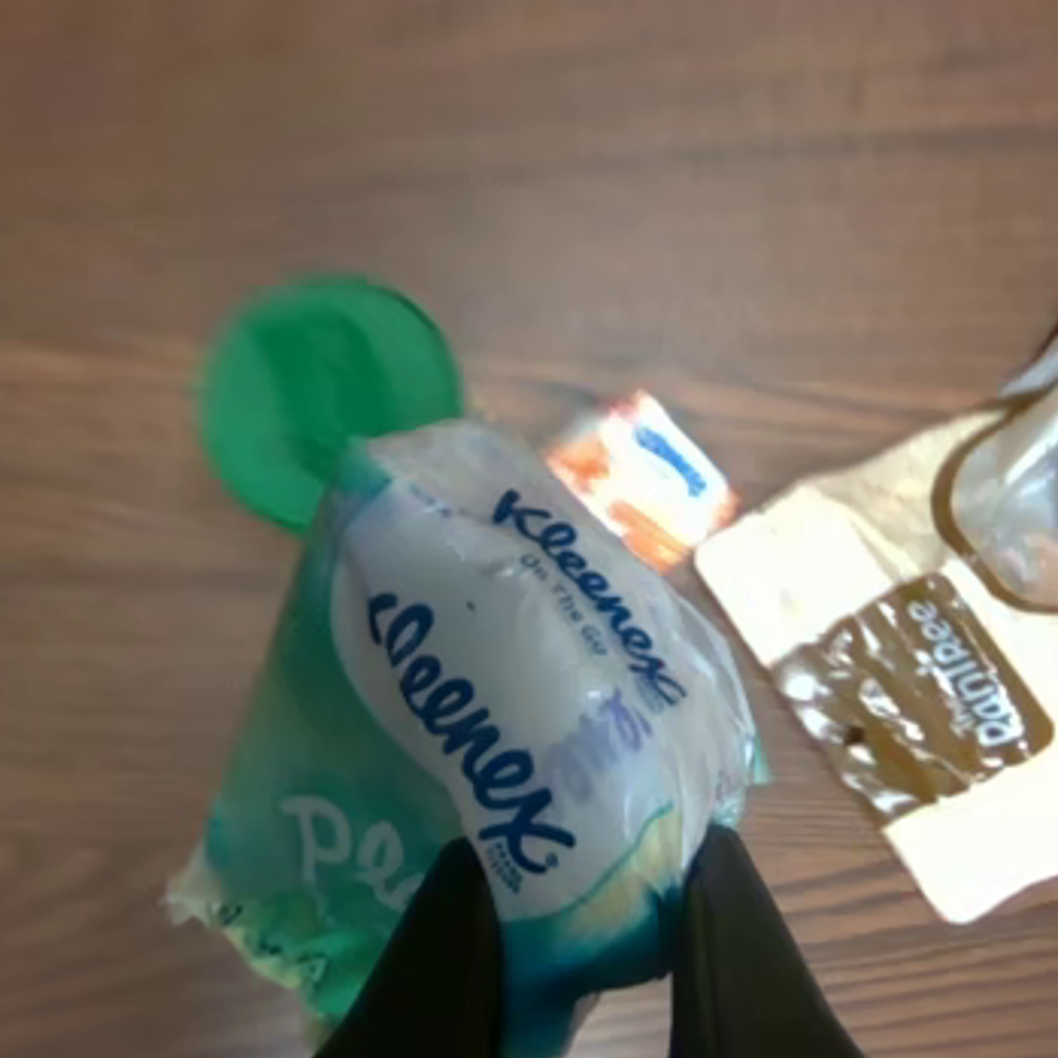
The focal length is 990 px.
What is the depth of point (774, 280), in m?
0.341
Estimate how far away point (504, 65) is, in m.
0.333
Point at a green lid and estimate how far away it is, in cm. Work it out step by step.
Location: (334, 371)
Endpoints: (213, 461), (421, 309)
Size in pixels = sqrt((421 - 213)^2 + (461 - 309)^2) = 258 px
Actual size ≈ 6.3 cm
Distance from the camera = focal length * actual size / size in pixels = 990 * 6.3 / 258 = 24.2 cm
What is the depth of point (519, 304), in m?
0.332
